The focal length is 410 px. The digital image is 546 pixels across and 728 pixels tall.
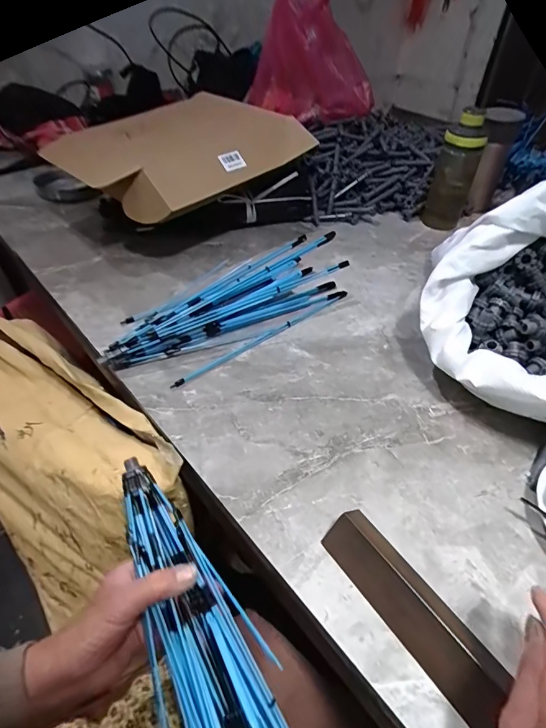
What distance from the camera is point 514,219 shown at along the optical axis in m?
0.475

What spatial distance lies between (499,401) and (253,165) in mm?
559

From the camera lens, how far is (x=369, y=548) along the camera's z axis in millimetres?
340

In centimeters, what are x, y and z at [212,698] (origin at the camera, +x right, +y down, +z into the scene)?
(-5.3, 29.3, 34.6)

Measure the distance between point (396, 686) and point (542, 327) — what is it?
39.6 centimetres

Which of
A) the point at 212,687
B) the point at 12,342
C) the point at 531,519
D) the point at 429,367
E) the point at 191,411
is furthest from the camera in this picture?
the point at 12,342

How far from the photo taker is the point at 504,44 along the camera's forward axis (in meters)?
2.098

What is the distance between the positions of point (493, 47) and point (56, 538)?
9.016 feet

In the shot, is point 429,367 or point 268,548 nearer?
point 268,548

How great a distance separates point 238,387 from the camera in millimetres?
508

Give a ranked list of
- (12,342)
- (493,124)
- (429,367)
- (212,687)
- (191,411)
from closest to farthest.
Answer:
(212,687) < (191,411) < (429,367) < (12,342) < (493,124)

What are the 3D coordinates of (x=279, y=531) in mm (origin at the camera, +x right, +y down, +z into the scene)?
(7, 157, 374)

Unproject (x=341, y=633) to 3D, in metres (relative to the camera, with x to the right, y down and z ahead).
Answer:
(0.055, 0.214, 0.316)

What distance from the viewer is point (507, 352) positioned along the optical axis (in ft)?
1.591

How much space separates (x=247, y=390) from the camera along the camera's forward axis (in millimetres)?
504

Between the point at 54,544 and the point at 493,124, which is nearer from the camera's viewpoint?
the point at 54,544

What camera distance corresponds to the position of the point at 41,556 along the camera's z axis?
61.0 centimetres

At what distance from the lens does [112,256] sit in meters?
0.769

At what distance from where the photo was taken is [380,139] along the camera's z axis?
975 millimetres

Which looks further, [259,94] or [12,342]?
[259,94]

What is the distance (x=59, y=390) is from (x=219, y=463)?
0.351m

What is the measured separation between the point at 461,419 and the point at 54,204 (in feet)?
2.979

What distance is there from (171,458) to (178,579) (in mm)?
130
